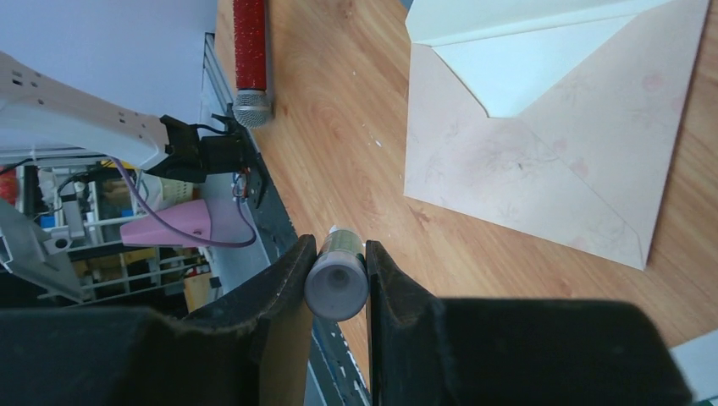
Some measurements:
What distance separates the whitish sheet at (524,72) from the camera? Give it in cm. Roughly 19.3 cm.
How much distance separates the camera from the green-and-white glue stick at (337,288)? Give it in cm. Roughly 11.2 cm.
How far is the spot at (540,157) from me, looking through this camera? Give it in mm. Roughly 192 mm.
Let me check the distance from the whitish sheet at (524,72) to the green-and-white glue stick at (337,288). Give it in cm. Roughly 15.8 cm.
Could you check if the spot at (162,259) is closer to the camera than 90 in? No.
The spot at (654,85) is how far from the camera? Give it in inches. Roughly 5.8 in.
